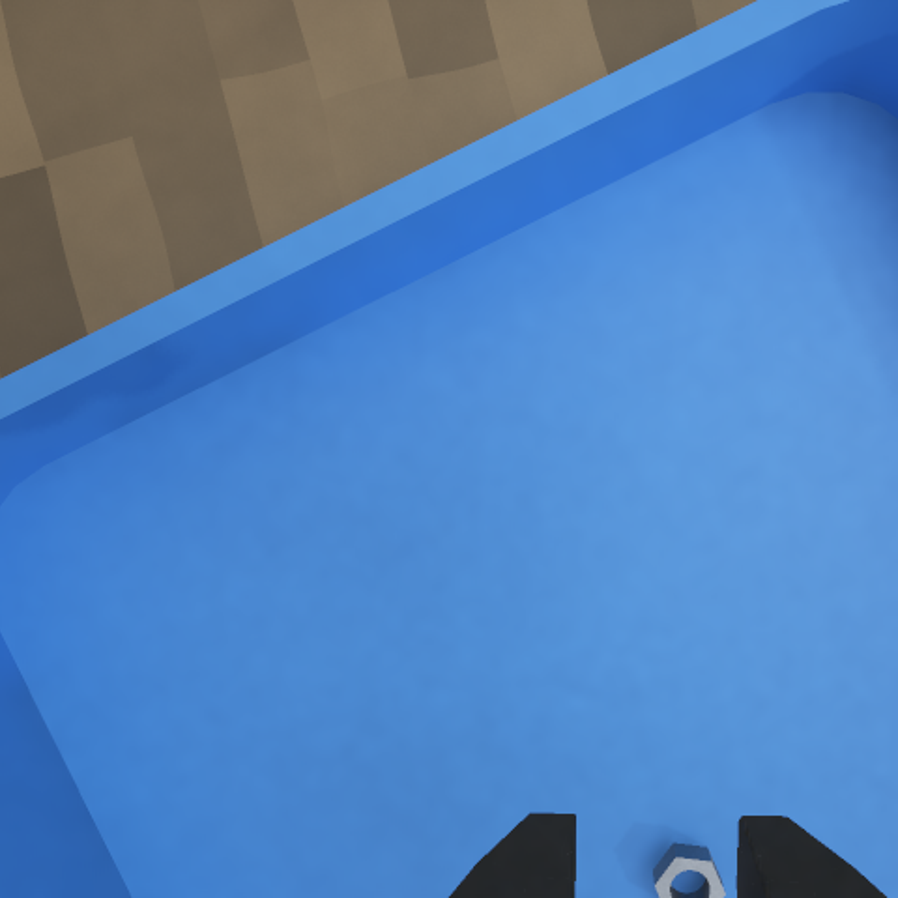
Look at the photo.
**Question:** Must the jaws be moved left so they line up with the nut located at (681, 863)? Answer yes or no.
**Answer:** no

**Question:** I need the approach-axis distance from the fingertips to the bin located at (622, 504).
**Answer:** That'd be 11.9 cm.

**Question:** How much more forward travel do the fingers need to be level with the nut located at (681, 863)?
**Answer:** 9.9 cm forward.

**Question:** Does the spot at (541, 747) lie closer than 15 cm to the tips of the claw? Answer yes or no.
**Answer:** yes

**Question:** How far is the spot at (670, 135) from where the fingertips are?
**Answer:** approx 16.5 cm

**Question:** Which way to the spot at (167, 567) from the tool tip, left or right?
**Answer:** Left, as far as I can tell.

